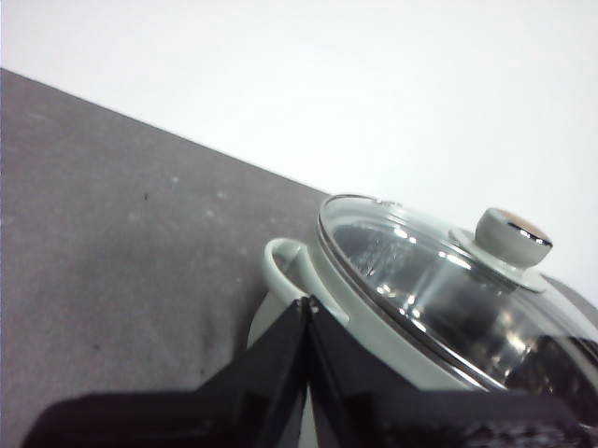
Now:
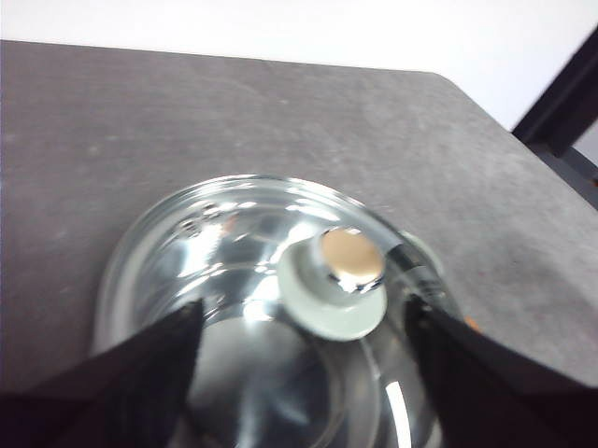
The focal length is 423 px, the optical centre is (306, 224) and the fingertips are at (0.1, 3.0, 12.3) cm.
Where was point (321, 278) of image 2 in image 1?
[504, 224]
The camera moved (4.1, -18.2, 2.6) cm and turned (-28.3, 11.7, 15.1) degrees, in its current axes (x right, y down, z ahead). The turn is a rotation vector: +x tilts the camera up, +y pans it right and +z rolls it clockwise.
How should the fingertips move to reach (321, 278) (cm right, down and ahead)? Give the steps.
Same point in image 1: (504, 224)
Lens distortion: small
Corrected for the turn = (504, 224) rotated by (28.3, -11.7, -15.1) degrees = (392, -41)
Shift in y = -41 − 278 = -319 px
Pixels from centre = -41 − 224 = -265 px
Depth = (focal length × move down − pixels from centre × move ahead) / shift = (423 × (-18.2) − (-265) × 2.6) / (-319) = (-7698.6 − (-689)) / (-319) = -7009.6 / (-319) = 22.0 cm
Right of the camera = (x − centre x) × depth / focal length = (321 − 306) × 22.0 / 423 = 0.8 cm
Down from the camera = (y − centre y) × depth / focal length = (278 − 224) × 22.0 / 423 = 2.8 cm
Offset = (right, down, depth) − fingertips = (0.8, 2.8, 22.0) − (0.1, 3.0, 12.3) = (0.7, -0.2, 9.7) cm
Between the fingers? no
